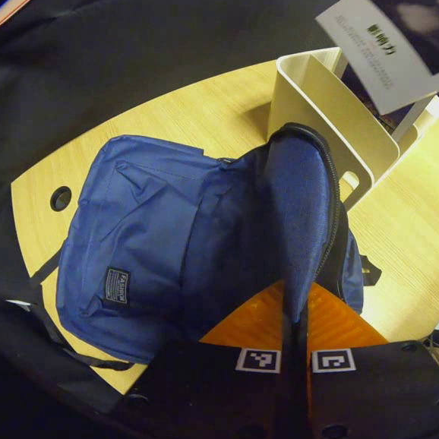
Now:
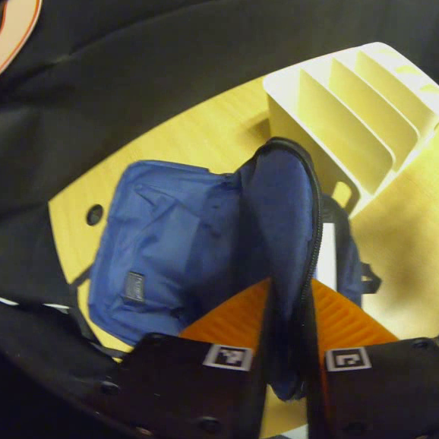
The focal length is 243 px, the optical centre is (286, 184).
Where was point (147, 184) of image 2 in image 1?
[132, 162]
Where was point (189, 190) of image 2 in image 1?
[182, 173]
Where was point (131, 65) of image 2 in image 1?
[131, 30]
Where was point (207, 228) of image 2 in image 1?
[206, 219]
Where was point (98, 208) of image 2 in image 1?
[65, 191]
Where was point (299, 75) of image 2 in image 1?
[308, 62]
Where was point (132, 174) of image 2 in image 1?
[113, 150]
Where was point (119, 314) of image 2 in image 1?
[100, 321]
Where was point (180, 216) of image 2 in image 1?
[172, 203]
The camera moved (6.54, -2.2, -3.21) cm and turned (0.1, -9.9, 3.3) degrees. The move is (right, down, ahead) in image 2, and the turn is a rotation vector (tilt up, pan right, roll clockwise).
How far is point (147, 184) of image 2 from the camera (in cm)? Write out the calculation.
Match in image 1: (132, 162)
Lens distortion: too large to triangulate
Depth ≈ 34.3 cm
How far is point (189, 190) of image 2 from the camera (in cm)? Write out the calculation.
Match in image 1: (182, 173)
Lens distortion: too large to triangulate
Depth ≈ 35.6 cm
